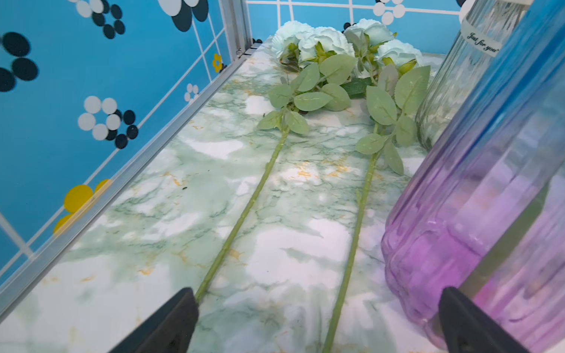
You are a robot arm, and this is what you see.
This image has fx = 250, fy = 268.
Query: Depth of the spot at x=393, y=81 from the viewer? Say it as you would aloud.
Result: Two hundred fifty-five millimetres
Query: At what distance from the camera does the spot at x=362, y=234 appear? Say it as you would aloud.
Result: Two hundred seven millimetres
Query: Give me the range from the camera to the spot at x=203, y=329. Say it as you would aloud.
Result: One hundred seventy-five millimetres
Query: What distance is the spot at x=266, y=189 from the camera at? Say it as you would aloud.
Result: Two hundred forty-five millimetres
